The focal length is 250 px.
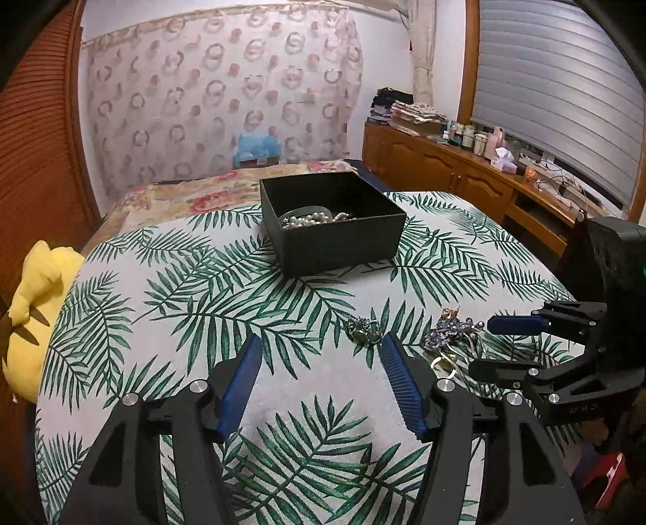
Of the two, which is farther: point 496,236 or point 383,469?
point 496,236

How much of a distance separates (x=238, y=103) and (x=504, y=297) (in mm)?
2075

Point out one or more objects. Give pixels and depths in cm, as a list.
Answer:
- brooch (364, 330): 19.1 cm

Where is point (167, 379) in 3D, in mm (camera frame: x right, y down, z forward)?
(-116, 78, 148)

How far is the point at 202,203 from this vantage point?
100.4 centimetres

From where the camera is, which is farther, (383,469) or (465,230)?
(465,230)

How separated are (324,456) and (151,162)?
221.0cm

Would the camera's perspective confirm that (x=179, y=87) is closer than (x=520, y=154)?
No

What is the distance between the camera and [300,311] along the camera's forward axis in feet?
0.689

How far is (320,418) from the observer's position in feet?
0.465

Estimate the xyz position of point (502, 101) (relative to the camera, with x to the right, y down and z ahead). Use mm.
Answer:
(1268, -1216, 1067)

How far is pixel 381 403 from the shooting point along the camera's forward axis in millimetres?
151

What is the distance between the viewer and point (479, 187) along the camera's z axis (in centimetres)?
112.4

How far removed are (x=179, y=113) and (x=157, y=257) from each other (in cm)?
187.6

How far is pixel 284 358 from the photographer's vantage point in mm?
175

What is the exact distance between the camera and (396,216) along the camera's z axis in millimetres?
231

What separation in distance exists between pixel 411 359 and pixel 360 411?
0.079 metres

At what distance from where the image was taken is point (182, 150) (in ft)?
5.147
